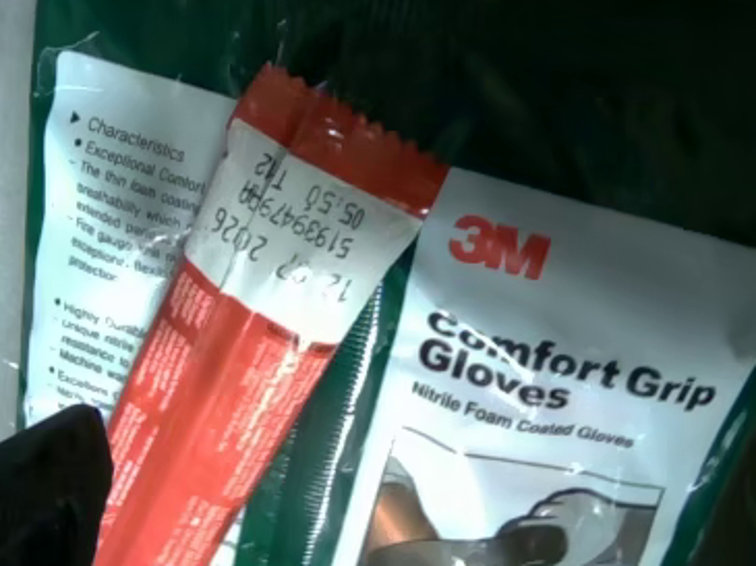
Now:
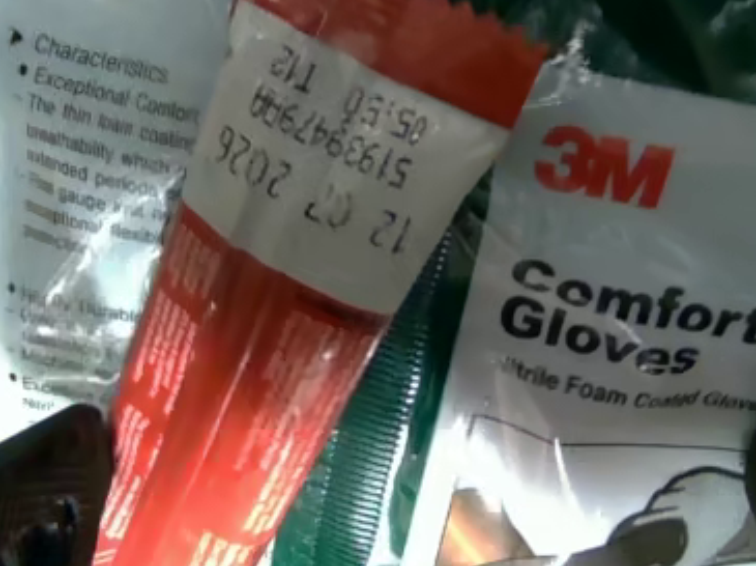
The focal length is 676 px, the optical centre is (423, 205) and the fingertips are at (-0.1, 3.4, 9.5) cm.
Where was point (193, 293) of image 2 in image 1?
[189, 322]
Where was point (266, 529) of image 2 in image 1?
[239, 496]
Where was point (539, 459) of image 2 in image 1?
[447, 465]
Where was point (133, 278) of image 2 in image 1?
[147, 303]
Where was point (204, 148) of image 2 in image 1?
[204, 220]
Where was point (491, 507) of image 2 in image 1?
[411, 498]
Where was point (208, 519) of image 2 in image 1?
[194, 486]
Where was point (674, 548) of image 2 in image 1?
[555, 550]
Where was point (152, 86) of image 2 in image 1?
[172, 163]
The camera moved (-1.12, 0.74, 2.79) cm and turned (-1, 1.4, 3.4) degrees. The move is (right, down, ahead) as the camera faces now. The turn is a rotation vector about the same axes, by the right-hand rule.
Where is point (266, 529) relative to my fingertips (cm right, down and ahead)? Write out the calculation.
Same point in image 1: (239, 496)
Lens distortion: small
Without the rotation = (239, 496) rotated by (1, -1.4, -3.4) degrees = (240, 495)
Shift in y = 495 - 529 = -34 px
Pixels from centre = 495 - 205 = 290 px
Depth = (focal length · move down - pixels from centre · move ahead) / shift = (676 · 0.74 - 290 · 2.79) / (-34) = (500.24 - 809.1) / (-34) = -308.86 / (-34) = 9.1 cm
Right of the camera = (x - centre x) · depth / focal length = (266 - 423) · 9.1 / 676 = -2.1 cm
Down from the camera = (y - centre y) · depth / focal length = (529 - 205) · 9.1 / 676 = 4.4 cm
From the fingertips = (right, down, depth) - fingertips = (-2.1, 4.4, 9.1) - (-0.1, 3.4, 9.5) = (-2.0, 1.0, -0.4) cm
If I closed now, would that point be between the fingertips? maybe
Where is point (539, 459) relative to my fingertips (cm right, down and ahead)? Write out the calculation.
Same point in image 1: (447, 465)
Lens distortion: small
Without the rotation = (447, 465) rotated by (1, -1.4, -3.4) degrees = (445, 450)
Shift in x = 445 - 539 = -94 px
Pixels from centre = 445 - 423 = 22 px
Depth = (focal length · move right - pixels from centre · move ahead) / shift = (676 · (-1.12) - 22 · 2.79) / (-94) = (-757.12 - 61.38) / (-94) = -818.5 / (-94) = 8.7 cm
Right of the camera = (x - centre x) · depth / focal length = (539 - 423) · 8.7 / 676 = 1.5 cm
Down from the camera = (y - centre y) · depth / focal length = (459 - 205) · 8.7 / 676 = 3.3 cm
From the fingertips = (right, down, depth) - fingertips = (1.5, 3.3, 8.7) - (-0.1, 3.4, 9.5) = (1.6, -0.1, -0.8) cm
If I closed now, would that point be between the fingertips? yes
